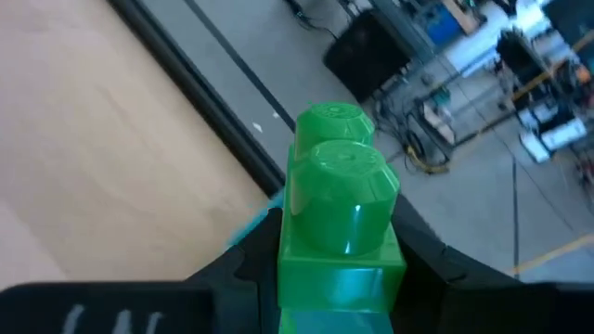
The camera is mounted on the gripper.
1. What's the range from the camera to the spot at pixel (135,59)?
about 0.28 m
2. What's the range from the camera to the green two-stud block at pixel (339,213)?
about 0.07 m
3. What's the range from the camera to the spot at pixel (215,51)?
about 1.64 m
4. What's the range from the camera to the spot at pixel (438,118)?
about 2.64 m
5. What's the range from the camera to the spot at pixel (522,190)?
about 3.62 m
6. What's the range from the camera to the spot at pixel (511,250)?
about 2.71 m
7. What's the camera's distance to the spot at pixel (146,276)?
about 0.20 m
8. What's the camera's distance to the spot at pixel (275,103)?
about 1.74 m
